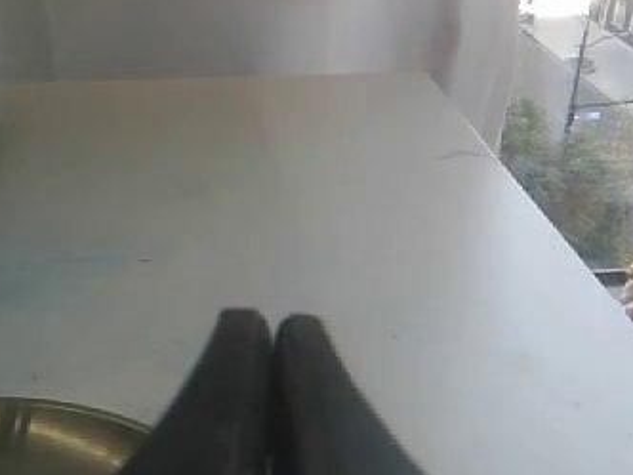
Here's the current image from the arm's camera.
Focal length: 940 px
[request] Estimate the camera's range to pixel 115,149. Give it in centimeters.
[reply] Pixel 115,149 sits about 64.2 centimeters away.
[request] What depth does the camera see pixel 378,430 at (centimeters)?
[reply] Close to 9.0 centimeters.
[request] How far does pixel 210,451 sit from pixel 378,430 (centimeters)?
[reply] ~1.6 centimeters
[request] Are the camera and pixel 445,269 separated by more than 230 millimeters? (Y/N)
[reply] Y
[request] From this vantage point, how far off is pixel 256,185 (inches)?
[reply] The camera is 23.8 inches from pixel 256,185.
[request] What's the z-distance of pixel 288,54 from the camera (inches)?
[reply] Close to 32.5 inches.
